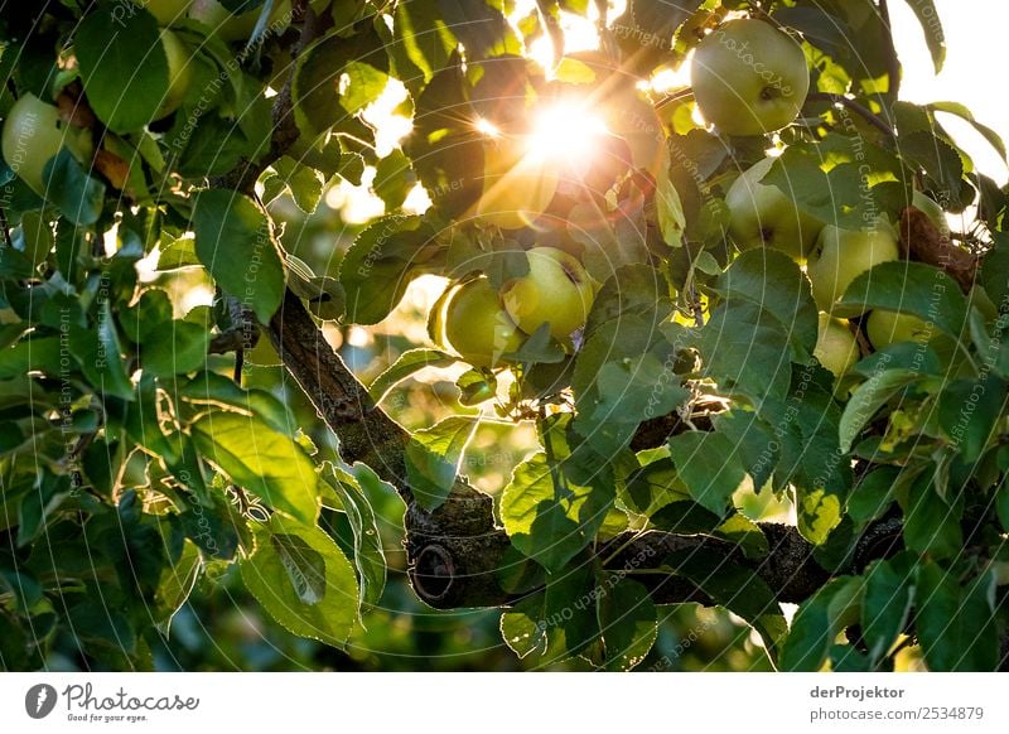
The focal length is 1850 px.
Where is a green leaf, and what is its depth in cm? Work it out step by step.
Location: (362, 534)
Opposite edges: (341, 468), (380, 598)
Apparent span = sqrt((380 - 341)^2 + (598 - 468)^2) = 136 px
Actual span: about 8.7 cm
Depth = focal length * actual span / apparent span = 1850 * 8.7 / 136 = 118.3 cm
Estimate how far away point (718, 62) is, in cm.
109.0
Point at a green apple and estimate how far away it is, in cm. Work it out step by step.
Location: (749, 77)
Opposite edges: (696, 49), (801, 106)
Apparent span = sqrt((801 - 696)^2 + (106 - 49)^2) = 119 px
Actual span: about 7.1 cm
Depth = focal length * actual span / apparent span = 1850 * 7.1 / 119 = 110.4 cm
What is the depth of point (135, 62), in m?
0.934
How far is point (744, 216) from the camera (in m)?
1.115
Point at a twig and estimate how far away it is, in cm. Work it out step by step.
Location: (854, 109)
Opposite edges: (812, 92), (896, 133)
Apparent span = sqrt((896 - 812)^2 + (133 - 92)^2) = 93 px
Actual span: about 5.7 cm
Depth = focal length * actual span / apparent span = 1850 * 5.7 / 93 = 113.4 cm
